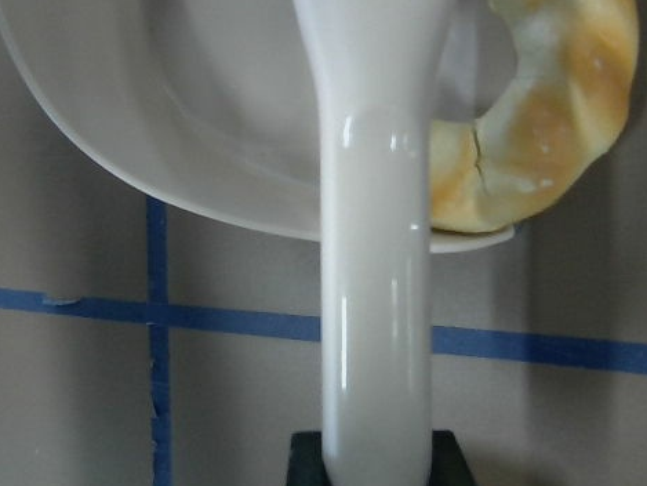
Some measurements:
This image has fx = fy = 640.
what depth is pixel (3, 256) at
Roughly is fine. Spell it out. Answer: Thirty centimetres
What's the camera's distance to pixel (640, 330)? Roughly is fine. Spell it out. Answer: Twenty centimetres
For this image, determine the depth of pixel (31, 171). Roughly is fine. Spell it out. Answer: Twenty-nine centimetres
Order pixel (624, 460) and pixel (425, 363) by distance to the camera: which is closest? Answer: Pixel (425, 363)
What's the camera depth reading for pixel (305, 399)? Roughly is fine. Spell it out. Answer: Twenty-five centimetres
